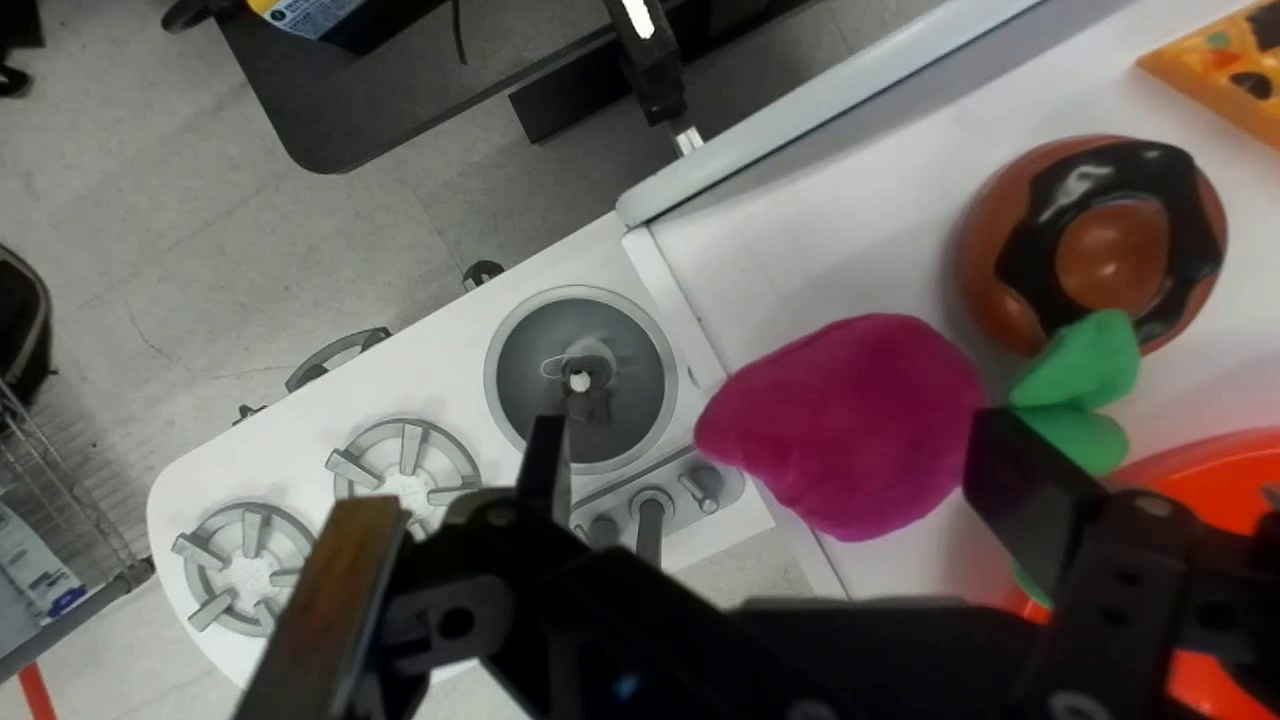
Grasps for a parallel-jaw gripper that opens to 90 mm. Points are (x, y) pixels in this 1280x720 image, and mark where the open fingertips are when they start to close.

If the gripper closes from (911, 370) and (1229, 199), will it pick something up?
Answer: No

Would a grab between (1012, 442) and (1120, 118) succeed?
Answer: Yes

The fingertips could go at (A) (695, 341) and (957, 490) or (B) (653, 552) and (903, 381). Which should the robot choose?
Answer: A

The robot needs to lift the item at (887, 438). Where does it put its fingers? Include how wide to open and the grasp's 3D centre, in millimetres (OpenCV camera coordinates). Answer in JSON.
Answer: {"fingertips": [[816, 284], [853, 546]], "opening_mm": 77, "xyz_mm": [55, 17, 204]}

